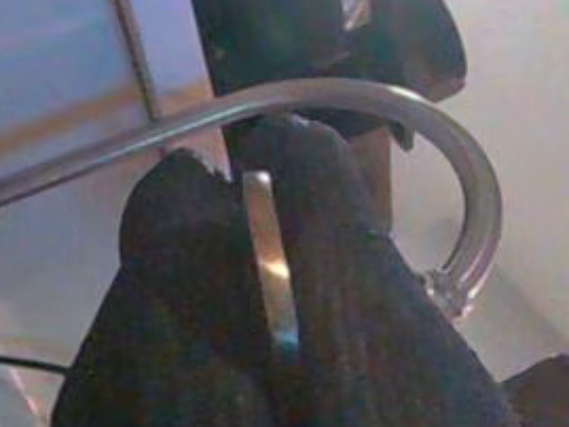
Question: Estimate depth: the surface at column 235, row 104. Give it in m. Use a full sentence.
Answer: Measured from the camera, the surface at column 235, row 104 is 0.418 m away.

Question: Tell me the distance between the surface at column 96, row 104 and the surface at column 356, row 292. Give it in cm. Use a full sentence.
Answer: The distance from the surface at column 96, row 104 to the surface at column 356, row 292 is 42.8 cm.

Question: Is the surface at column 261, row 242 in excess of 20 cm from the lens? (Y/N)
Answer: N

